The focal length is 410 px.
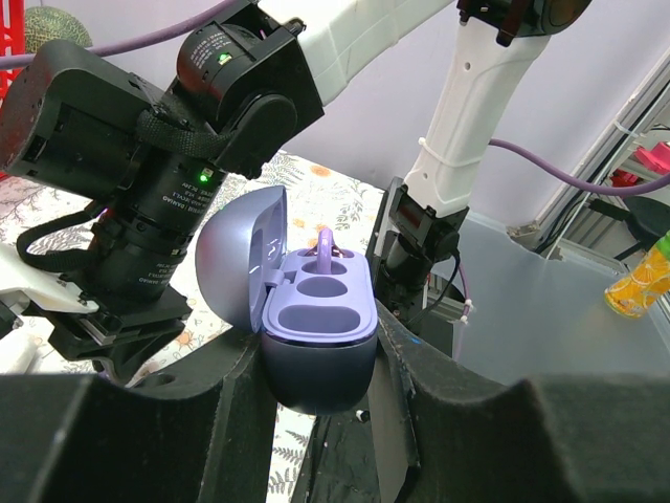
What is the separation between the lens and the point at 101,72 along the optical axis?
196 mm

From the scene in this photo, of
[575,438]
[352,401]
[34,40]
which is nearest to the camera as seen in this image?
[575,438]

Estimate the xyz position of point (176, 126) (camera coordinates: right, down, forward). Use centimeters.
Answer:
(-8.2, -7.0, 22.2)

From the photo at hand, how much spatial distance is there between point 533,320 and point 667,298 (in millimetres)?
329

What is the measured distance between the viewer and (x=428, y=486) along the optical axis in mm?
67

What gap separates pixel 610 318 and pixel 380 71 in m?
0.561

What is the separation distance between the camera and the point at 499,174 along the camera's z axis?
75.4cm

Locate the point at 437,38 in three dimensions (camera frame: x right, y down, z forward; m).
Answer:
(0.175, -0.345, 0.648)

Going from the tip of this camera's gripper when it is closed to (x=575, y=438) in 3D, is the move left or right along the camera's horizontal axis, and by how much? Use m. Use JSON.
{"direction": "right", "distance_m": 0.021}

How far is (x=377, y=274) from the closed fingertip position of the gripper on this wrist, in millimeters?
423

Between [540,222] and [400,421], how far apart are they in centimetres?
79.2

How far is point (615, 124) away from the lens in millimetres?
639

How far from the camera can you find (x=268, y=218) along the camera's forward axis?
4.10 inches

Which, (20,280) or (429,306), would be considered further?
(429,306)

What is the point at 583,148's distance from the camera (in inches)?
27.19

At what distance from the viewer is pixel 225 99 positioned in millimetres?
218

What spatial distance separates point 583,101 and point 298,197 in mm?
482

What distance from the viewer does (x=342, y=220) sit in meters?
0.654

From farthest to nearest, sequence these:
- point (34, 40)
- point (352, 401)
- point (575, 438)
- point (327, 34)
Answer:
point (34, 40) > point (327, 34) > point (352, 401) > point (575, 438)

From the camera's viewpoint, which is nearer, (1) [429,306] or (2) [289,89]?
(2) [289,89]

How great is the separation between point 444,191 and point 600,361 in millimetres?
373

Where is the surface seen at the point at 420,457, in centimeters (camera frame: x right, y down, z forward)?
(1.4, 3.1, 6.3)

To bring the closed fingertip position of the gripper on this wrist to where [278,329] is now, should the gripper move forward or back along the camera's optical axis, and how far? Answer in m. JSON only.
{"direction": "back", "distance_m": 0.057}

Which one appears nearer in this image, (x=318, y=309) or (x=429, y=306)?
(x=318, y=309)

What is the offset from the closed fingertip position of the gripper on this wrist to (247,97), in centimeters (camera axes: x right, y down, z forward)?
(-4.2, -10.4, 7.5)

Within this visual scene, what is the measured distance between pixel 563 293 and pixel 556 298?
0.026 m

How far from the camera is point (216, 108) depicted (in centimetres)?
22.2
